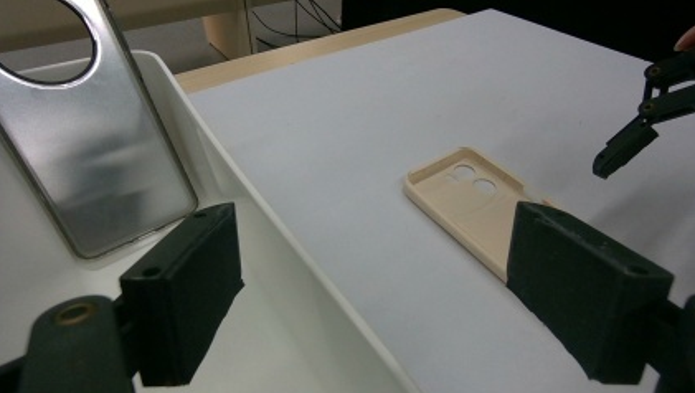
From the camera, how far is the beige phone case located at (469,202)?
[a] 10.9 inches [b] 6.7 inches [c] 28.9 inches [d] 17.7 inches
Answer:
[a]
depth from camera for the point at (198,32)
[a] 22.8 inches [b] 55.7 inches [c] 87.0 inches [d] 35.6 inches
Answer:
[c]
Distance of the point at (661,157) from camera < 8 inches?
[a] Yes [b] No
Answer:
[b]
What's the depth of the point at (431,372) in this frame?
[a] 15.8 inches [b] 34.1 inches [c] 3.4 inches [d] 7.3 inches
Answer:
[d]
